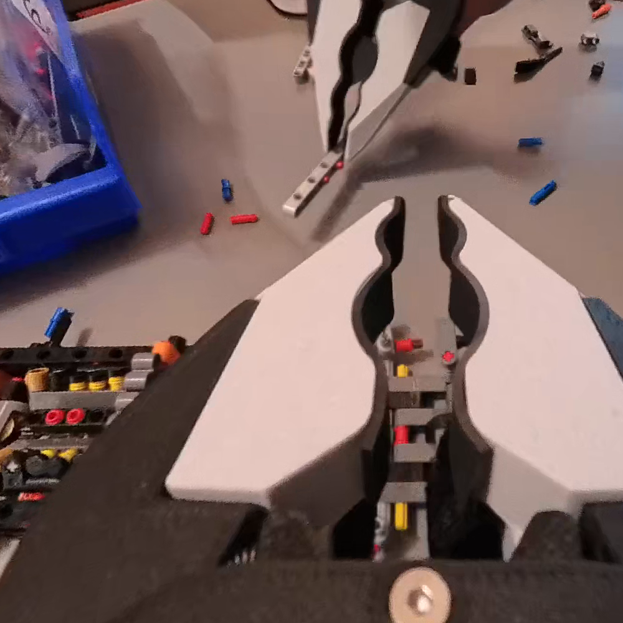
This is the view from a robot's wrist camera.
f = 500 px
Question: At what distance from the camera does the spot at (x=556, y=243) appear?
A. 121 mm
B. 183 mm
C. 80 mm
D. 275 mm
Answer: D

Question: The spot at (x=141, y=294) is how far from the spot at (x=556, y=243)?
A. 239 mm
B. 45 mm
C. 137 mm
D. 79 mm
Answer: A

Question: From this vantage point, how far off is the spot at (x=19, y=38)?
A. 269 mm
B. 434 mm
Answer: A

